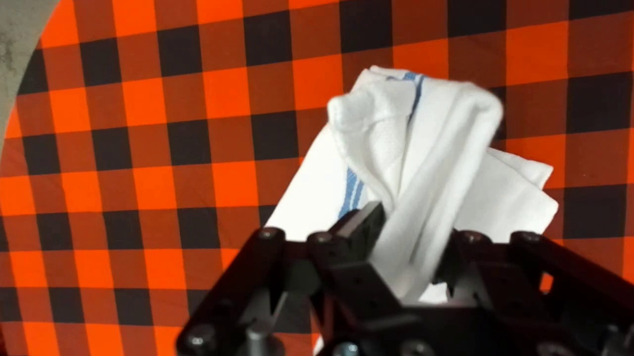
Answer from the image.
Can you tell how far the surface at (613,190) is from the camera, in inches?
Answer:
10.6 in
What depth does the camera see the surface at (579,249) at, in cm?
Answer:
28.1 cm
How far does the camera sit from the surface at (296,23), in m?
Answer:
0.299 m
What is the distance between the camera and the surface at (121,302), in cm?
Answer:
37.6 cm
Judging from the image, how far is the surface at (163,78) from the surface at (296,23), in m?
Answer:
0.131 m
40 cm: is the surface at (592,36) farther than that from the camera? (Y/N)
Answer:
N
